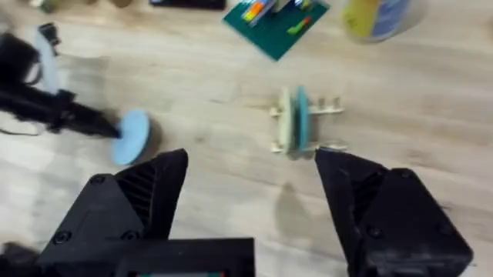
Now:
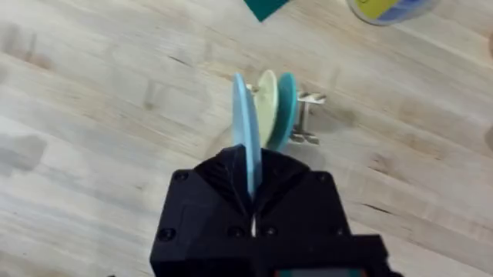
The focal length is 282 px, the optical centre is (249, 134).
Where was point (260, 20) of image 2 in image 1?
[276, 60]
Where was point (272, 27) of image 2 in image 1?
[286, 63]
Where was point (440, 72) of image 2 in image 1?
[450, 65]
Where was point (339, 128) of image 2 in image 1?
[363, 131]
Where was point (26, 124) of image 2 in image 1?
[111, 168]
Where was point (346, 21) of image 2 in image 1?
[348, 45]
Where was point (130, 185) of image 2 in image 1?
[187, 207]
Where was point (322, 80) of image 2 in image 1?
[338, 94]
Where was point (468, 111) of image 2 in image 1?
out of view
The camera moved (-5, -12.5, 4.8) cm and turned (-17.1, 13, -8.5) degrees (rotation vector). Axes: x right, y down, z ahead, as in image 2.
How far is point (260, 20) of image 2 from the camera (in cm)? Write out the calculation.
Same point in image 1: (276, 60)
Lens distortion: small
Corrected for the turn = (276, 60) rotated by (17.1, -13, 8.5) degrees = (230, -40)
Shift in y = -40 − 20 = -60 px
Pixels from centre = -40 − 134 = -174 px
Depth = (focal length × move down − pixels from centre × move ahead) / shift = (282 × (-12.5) − (-174) × 4.8) / (-60) = (-3525 − (-835.2)) / (-60) = -2689.8 / (-60) = 44.8 cm
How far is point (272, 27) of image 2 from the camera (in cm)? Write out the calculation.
Same point in image 1: (286, 63)
Lens distortion: small
Corrected for the turn = (286, 63) rotated by (17.1, -13, 8.5) degrees = (240, -33)
Shift in y = -33 − 27 = -60 px
Pixels from centre = -33 − 134 = -167 px
Depth = (focal length × move down − pixels from centre × move ahead) / shift = (282 × (-12.5) − (-167) × 4.8) / (-60) = (-3525 − (-801.6)) / (-60) = -2723.4 / (-60) = 45.4 cm
